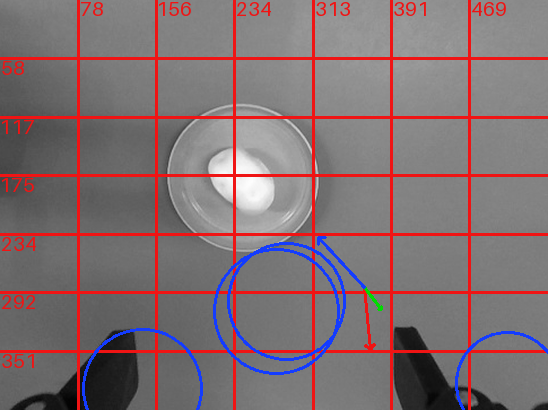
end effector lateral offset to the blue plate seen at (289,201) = 0.9 centimetres right
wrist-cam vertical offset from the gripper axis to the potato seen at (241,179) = 1.4 centimetres up
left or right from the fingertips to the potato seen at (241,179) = Left
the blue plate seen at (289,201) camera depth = 58.2 centimetres
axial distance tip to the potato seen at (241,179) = 37.6 centimetres
